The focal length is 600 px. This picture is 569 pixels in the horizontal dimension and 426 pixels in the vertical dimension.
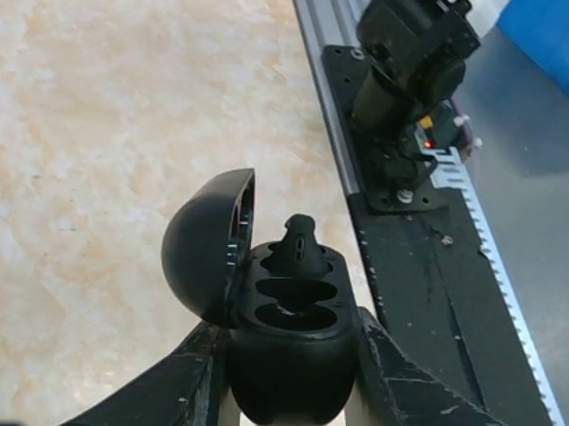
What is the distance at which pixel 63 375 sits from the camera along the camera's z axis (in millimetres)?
375

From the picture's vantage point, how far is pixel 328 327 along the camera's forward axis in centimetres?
10.6

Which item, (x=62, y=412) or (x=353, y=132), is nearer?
(x=62, y=412)

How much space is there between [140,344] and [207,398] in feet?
1.07

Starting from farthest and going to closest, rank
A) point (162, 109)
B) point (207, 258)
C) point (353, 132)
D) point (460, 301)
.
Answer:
point (353, 132)
point (162, 109)
point (460, 301)
point (207, 258)

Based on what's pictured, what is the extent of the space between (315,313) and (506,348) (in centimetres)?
40.9

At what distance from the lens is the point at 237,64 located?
577mm

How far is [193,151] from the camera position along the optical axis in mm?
505

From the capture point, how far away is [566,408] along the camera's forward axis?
0.46 meters

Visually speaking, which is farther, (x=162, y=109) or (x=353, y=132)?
(x=353, y=132)

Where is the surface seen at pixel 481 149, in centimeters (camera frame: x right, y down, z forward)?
(19.7, -6.3, 60.3)

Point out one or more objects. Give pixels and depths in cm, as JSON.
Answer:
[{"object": "black charging case", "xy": [292, 354], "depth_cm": 10.0}, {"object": "glossy black earbud", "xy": [299, 235], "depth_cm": 13.1}]

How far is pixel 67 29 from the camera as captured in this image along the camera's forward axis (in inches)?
21.27

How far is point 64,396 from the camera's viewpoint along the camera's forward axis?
1.208 feet

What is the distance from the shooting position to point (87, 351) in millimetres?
387

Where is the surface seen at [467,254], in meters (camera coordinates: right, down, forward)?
(0.158, 0.036, 0.516)

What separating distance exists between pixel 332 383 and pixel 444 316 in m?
0.40

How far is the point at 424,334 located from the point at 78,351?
25.5 centimetres
